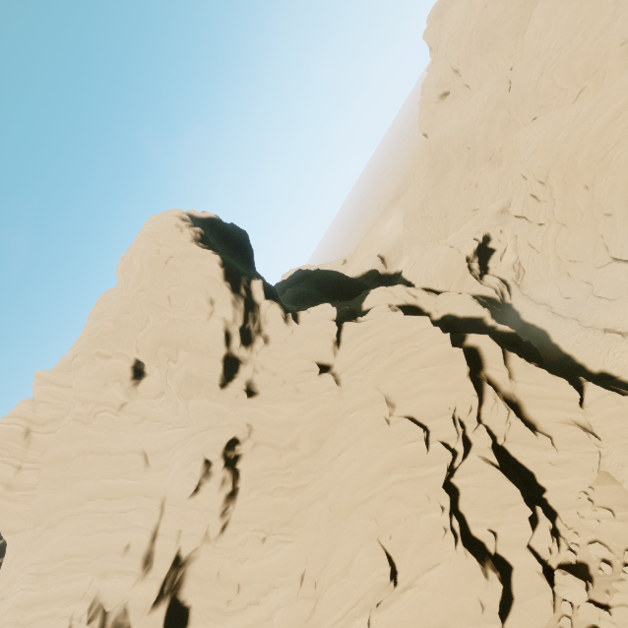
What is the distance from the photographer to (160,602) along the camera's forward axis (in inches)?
868

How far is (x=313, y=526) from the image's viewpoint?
2127 cm

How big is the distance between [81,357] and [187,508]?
1708cm

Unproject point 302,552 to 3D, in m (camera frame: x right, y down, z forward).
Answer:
(-0.78, 16.13, 21.28)

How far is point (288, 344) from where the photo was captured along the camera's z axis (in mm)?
27967

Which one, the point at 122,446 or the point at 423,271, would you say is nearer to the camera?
the point at 122,446

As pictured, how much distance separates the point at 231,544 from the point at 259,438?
7.78 meters

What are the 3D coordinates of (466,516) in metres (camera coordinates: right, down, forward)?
(8.48, 11.30, 17.60)

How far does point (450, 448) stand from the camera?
18.8 metres

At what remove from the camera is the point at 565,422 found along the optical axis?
2116 centimetres

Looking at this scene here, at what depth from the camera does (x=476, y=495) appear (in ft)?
58.1

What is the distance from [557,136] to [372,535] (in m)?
40.6

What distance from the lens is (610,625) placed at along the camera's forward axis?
14.3 meters

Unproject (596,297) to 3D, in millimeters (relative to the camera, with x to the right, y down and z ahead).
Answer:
(28550, -1646, 31949)

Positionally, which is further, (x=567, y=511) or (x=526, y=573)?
(x=567, y=511)

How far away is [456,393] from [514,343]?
1316 centimetres

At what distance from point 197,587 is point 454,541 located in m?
19.1

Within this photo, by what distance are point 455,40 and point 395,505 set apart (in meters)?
85.2

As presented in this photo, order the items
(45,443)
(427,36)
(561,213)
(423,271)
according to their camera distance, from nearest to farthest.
(45,443), (561,213), (423,271), (427,36)

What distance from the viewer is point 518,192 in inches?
1599

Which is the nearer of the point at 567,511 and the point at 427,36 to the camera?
the point at 567,511

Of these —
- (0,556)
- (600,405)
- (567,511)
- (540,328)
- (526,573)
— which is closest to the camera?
(526,573)

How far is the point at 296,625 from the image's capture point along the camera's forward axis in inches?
776
